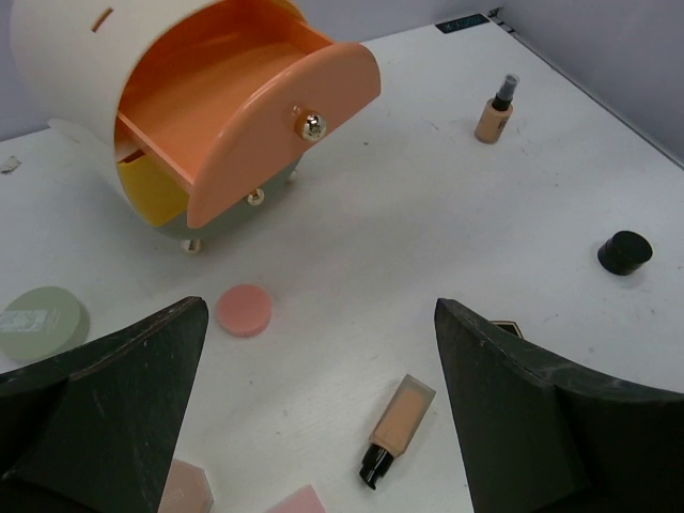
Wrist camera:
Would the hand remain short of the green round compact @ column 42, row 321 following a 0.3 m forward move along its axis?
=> no
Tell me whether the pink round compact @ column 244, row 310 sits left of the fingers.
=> yes
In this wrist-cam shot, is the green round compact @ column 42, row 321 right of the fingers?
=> no
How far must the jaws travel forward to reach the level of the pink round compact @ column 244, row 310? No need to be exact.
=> 15 cm
